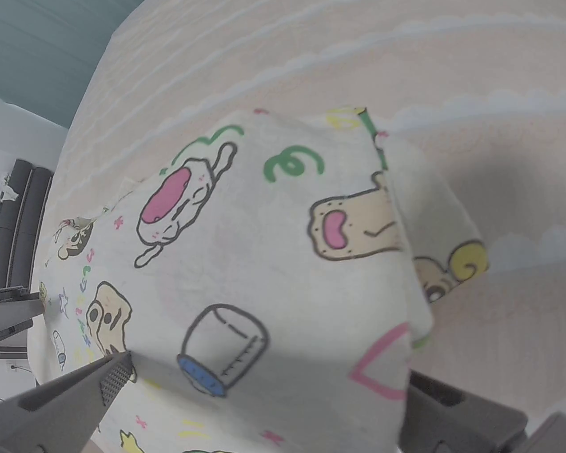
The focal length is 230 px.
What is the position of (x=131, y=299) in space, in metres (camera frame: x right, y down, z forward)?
(-0.063, 0.031, 0.080)

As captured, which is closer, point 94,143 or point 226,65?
point 226,65

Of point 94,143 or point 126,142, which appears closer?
point 126,142

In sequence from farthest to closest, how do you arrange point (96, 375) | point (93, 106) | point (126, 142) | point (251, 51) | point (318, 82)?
point (93, 106) > point (126, 142) > point (251, 51) > point (318, 82) > point (96, 375)

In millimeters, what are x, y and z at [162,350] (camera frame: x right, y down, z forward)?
(-44, 47, 72)

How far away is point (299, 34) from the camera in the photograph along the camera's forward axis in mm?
169

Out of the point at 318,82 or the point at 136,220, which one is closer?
the point at 136,220

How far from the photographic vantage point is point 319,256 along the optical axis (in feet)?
0.237

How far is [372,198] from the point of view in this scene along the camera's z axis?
79 millimetres

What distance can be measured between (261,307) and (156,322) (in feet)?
0.141

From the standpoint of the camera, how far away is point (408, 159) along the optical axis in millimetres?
113

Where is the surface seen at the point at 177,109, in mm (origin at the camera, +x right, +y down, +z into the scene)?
(-106, -126, 210)

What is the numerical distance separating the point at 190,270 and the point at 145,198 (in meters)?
0.046

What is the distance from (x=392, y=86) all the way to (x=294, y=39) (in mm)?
101

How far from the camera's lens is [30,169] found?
115.9 cm

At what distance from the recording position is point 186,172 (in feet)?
0.286

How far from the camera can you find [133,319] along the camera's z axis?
7.7cm

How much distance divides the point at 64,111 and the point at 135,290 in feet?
8.125

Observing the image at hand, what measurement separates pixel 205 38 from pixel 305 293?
32.6cm

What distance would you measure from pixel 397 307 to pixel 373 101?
12.0cm

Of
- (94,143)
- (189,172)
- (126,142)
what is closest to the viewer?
(189,172)

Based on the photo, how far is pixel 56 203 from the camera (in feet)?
1.190

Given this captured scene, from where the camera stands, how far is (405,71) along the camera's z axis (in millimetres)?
124
